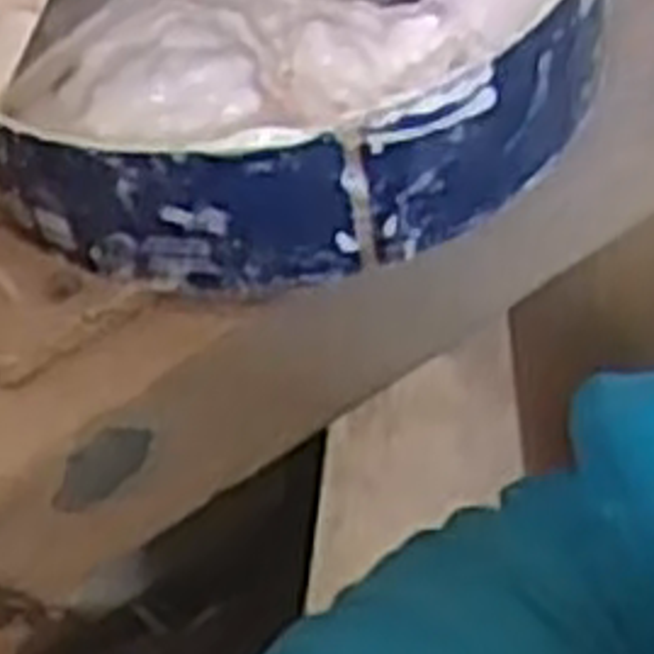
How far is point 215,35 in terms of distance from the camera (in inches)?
12.95

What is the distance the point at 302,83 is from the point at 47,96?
0.052 metres

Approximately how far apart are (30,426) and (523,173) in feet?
0.355

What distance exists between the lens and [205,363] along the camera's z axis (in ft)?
1.101

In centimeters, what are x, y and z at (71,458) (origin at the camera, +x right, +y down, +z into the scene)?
(-4.9, 2.5, 32.4)

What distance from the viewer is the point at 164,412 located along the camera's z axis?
1.097 feet

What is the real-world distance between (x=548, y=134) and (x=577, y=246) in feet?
0.229

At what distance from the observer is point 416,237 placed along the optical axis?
1.075ft

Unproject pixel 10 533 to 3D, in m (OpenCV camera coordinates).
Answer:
(-0.061, 0.040, 0.324)

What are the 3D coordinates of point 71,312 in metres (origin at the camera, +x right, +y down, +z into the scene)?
(-0.050, -0.003, 0.333)

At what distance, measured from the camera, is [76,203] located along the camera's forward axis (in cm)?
32.2

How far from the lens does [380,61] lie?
336 millimetres

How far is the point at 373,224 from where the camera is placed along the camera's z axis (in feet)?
1.056

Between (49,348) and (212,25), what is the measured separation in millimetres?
71

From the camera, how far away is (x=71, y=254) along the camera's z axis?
1.111ft

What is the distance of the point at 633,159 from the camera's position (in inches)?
15.75
